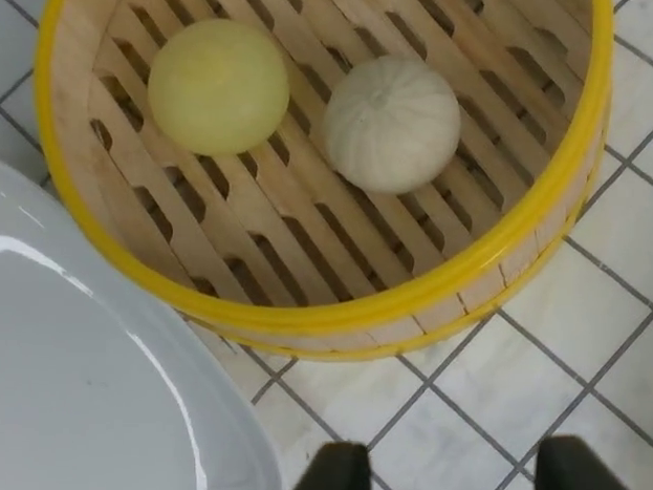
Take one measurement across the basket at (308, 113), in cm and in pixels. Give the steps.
Real span ≈ 21.5 cm
Endpoints: (38, 113), (607, 113)
Span in pixels = 607 - 38 = 569 px
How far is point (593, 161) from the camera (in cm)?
36.4
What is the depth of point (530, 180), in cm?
37.3
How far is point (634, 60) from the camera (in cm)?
40.7
